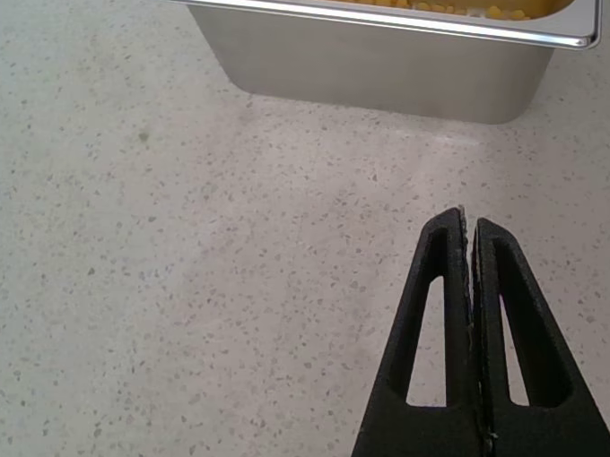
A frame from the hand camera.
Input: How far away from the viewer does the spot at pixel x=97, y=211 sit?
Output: That's 13.9 inches.
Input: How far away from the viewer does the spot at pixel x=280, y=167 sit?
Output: That's 13.9 inches.
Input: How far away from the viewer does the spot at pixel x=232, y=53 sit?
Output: That's 14.3 inches.
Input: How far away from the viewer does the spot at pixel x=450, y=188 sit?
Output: That's 12.8 inches.
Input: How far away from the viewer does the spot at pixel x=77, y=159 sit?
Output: That's 15.0 inches.
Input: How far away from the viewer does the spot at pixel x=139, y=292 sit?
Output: That's 12.5 inches.
